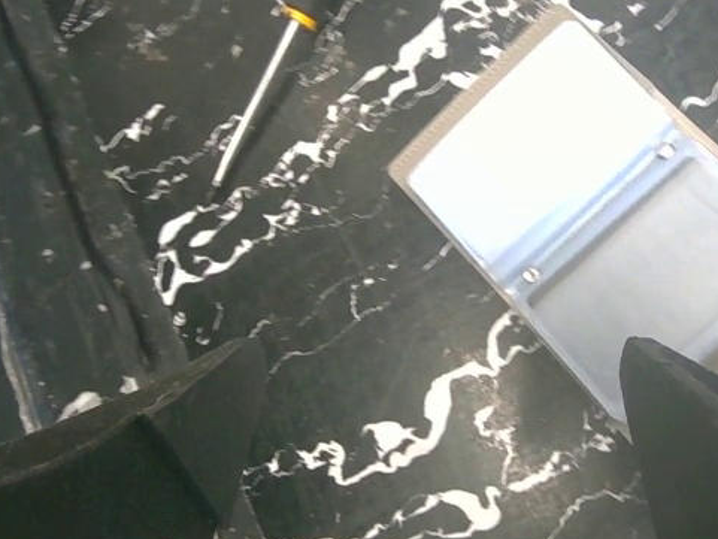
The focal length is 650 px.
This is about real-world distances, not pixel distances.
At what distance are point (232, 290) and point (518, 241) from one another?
0.482ft

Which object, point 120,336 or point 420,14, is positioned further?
point 120,336

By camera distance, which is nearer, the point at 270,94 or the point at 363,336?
the point at 363,336

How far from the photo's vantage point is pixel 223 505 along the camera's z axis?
0.418 ft

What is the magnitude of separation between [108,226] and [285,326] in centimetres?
12.7

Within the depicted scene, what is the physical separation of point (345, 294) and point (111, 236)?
0.484 ft

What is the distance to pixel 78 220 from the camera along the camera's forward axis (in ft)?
1.263

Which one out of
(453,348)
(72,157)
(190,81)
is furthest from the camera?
(72,157)

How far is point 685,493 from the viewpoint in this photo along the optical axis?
102 mm

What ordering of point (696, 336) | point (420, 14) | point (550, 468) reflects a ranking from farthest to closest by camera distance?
1. point (420, 14)
2. point (550, 468)
3. point (696, 336)

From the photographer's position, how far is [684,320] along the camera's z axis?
0.224 metres

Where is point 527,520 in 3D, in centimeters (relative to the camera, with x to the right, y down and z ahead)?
(6.8, 10.2, 25.5)

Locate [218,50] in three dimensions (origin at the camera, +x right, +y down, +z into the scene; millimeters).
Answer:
(-72, -116, 353)

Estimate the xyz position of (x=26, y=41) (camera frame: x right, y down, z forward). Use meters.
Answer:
(-0.199, -0.138, 0.419)

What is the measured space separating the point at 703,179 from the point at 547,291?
7.3cm

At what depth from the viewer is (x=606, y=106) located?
24.6cm

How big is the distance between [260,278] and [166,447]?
223 mm

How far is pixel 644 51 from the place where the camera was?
255mm

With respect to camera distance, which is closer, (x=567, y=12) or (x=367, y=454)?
(x=567, y=12)

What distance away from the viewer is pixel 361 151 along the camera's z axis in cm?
30.8

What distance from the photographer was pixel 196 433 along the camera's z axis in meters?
0.115

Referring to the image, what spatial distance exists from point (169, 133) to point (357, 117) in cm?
11.1

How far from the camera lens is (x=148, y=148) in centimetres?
36.6
